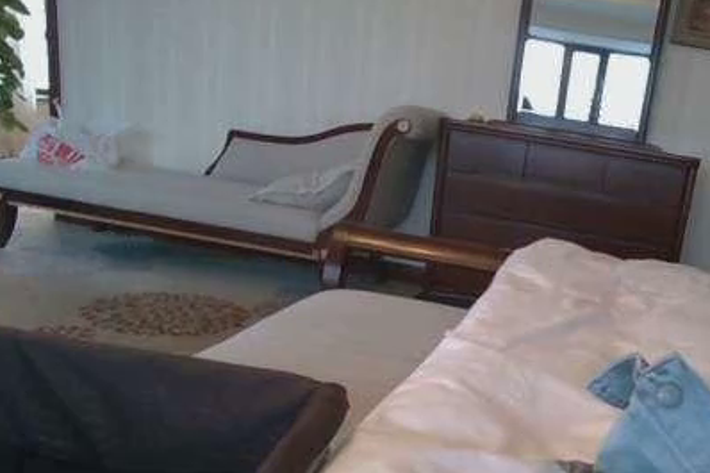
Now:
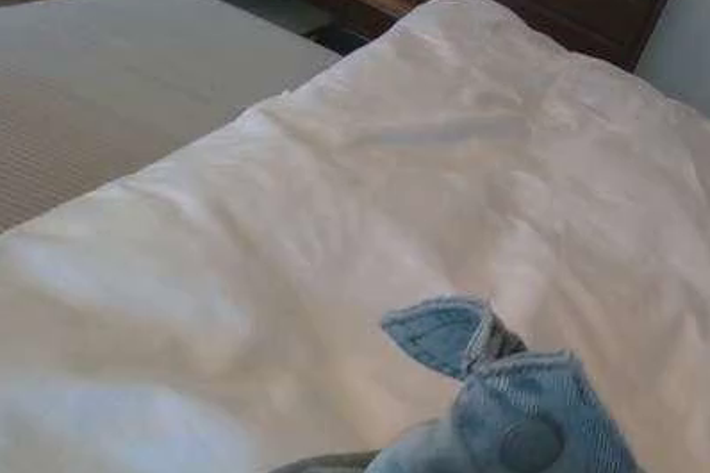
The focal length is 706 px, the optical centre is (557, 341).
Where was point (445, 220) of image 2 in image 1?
[582, 372]
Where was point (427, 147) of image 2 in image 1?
[553, 338]
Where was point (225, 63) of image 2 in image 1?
[385, 329]
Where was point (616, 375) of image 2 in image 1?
out of view
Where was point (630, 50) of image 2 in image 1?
[671, 247]
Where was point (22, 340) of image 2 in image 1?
[416, 442]
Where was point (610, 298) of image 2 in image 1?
hidden
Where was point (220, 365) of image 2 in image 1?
[498, 447]
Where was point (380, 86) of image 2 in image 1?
[512, 310]
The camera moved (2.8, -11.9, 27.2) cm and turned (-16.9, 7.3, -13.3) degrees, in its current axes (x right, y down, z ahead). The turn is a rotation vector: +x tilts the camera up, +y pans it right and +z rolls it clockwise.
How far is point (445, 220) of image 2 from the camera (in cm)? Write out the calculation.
Same point in image 1: (582, 372)
Lens distortion: small
Corrected for the turn = (582, 372) rotated by (16.9, -7.3, 13.3) degrees = (508, 156)
Shift in y = 156 - 220 = -64 px
Pixels from centre = 156 - 341 = -185 px
Depth = (focal length × move down - pixels from centre × move ahead) / shift = (706 × (-11.9) - (-185) × 27.2) / (-64) = (-8401.4 - (-5032)) / (-64) = -3369.4 / (-64) = 52.6 cm
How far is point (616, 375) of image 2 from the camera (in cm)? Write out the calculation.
Same point in image 1: out of view, so can't triangulate
Estimated depth ≈ 47.3 cm
